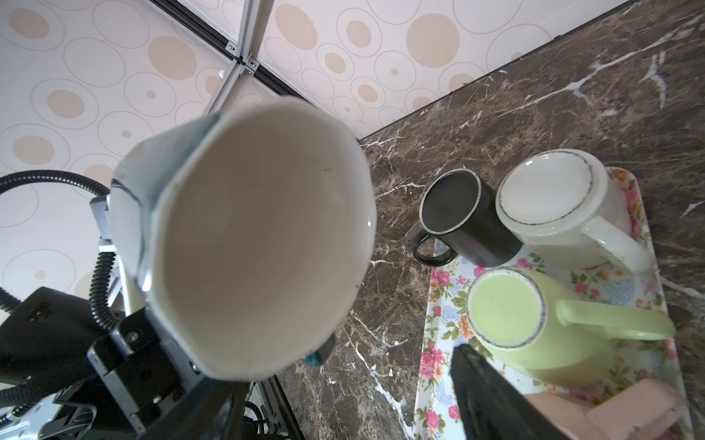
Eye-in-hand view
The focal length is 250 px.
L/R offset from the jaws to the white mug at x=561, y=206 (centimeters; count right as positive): 16.9
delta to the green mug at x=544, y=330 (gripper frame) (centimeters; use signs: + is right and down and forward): [12.6, 4.6, 5.2]
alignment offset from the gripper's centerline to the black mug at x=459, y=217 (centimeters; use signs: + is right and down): [11.1, 2.6]
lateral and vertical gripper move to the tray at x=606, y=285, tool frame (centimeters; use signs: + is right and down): [22.7, 6.0]
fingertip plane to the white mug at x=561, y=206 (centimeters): 12.1
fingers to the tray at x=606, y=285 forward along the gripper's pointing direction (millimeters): 111
